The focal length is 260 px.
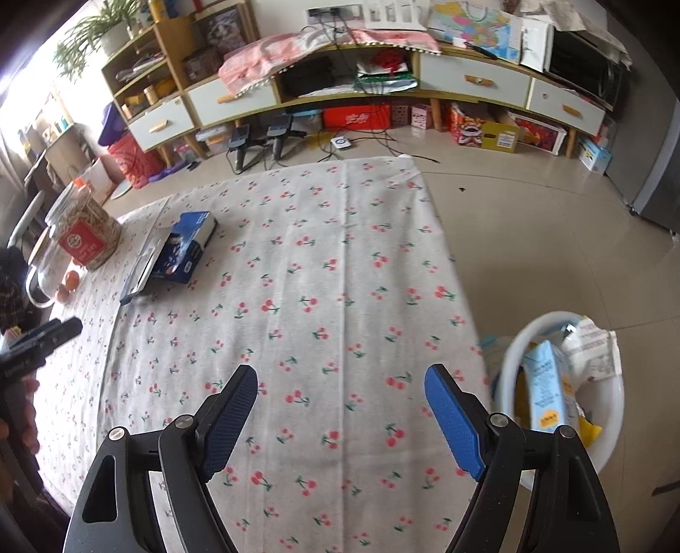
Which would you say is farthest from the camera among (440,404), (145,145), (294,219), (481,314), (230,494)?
(145,145)

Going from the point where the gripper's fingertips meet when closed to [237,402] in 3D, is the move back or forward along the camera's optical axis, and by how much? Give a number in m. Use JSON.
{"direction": "back", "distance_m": 0.041}

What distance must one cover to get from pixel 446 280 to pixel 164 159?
1.553 m

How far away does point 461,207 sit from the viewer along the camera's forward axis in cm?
67.8

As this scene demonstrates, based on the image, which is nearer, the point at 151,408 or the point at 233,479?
the point at 233,479

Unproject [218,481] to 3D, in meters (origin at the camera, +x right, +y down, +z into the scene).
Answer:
(-0.101, 0.149, 0.159)

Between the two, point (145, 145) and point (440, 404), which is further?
point (145, 145)

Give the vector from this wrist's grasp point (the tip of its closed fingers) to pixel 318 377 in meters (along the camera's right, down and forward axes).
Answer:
(-0.019, 0.023, 0.065)

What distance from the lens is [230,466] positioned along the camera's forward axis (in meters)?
0.166

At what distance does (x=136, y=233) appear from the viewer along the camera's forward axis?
1.051 ft

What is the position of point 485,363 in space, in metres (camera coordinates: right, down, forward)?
(0.118, 0.053, 0.188)

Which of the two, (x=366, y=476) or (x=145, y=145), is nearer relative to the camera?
(x=366, y=476)

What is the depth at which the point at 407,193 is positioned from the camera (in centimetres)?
28.4

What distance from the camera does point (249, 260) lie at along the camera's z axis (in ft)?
0.850

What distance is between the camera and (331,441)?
0.170m

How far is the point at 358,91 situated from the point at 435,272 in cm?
88.2

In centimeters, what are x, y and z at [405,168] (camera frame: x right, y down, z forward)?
(8.3, -17.2, 30.7)

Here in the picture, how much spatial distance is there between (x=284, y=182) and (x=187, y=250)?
14.9cm

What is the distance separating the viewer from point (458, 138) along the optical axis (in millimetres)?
829

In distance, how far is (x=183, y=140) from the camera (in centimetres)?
94.0

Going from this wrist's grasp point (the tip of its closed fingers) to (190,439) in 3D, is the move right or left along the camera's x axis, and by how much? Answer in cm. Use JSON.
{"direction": "left", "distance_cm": 4.8}

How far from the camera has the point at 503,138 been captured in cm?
76.1

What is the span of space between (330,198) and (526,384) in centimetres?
28.3

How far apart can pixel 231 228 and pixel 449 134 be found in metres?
1.047

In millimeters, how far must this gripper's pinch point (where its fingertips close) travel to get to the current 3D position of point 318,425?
76

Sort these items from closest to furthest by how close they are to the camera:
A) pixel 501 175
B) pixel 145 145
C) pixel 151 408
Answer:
pixel 151 408 < pixel 501 175 < pixel 145 145

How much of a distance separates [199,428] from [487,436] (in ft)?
0.295
